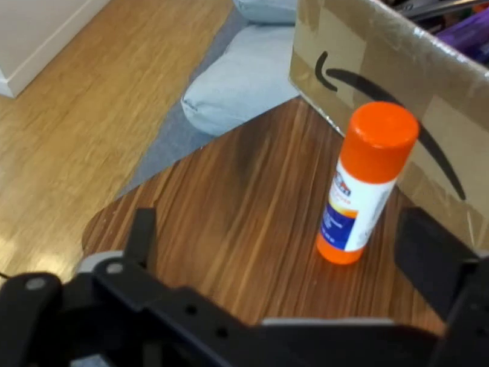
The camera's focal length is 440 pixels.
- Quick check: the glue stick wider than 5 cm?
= Nope
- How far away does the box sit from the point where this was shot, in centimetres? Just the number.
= 20.7
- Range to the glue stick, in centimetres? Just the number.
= 20.0
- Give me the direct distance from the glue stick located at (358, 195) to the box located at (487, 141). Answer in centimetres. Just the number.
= 6.8
